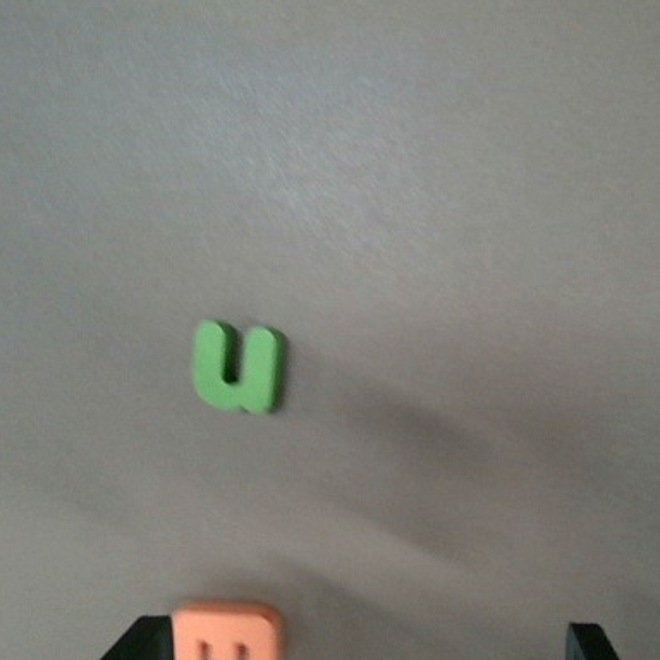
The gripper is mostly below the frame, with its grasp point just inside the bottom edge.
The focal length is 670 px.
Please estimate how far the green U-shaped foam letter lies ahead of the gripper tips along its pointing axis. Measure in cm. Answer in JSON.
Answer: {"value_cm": 2.9}
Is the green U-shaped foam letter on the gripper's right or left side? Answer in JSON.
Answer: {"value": "left"}
